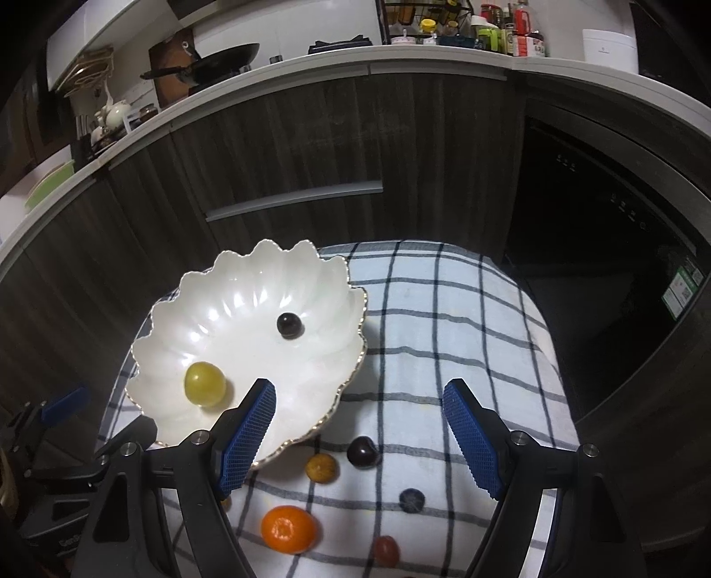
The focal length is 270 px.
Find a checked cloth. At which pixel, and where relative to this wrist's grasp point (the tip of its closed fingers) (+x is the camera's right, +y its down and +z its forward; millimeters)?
(445, 320), offset (98, -20, 172)

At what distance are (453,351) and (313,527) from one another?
0.703 feet

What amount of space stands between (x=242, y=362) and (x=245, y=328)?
0.170ft

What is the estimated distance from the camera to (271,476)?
209 millimetres

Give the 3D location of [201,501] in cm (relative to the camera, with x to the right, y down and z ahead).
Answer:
(-3.9, 4.9, 4.7)

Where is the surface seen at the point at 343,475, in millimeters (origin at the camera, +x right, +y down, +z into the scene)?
(-13, 147, 205)

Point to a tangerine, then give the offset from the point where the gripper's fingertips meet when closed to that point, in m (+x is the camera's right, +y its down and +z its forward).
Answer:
[289, 529], offset (-0.053, 0.130, 0.020)

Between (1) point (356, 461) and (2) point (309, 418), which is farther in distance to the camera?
(2) point (309, 418)

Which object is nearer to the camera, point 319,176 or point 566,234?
point 566,234

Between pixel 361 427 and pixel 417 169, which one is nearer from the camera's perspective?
pixel 361 427

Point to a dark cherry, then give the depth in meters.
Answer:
(364, 451), 0.201 meters

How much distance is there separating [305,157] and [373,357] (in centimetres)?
61.3

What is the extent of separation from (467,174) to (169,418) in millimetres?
843

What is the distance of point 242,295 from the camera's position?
34.9 centimetres

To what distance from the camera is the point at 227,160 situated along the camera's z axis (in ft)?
2.121

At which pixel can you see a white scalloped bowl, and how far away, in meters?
(231, 284), 0.346 meters

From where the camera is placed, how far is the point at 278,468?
0.702ft

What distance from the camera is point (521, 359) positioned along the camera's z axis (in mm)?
247

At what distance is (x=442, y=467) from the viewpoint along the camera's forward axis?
19.5 cm

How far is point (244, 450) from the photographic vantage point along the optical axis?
7.8 cm

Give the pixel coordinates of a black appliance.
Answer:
(599,213)

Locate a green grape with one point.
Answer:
[204, 383]

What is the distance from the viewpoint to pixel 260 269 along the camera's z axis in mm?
349
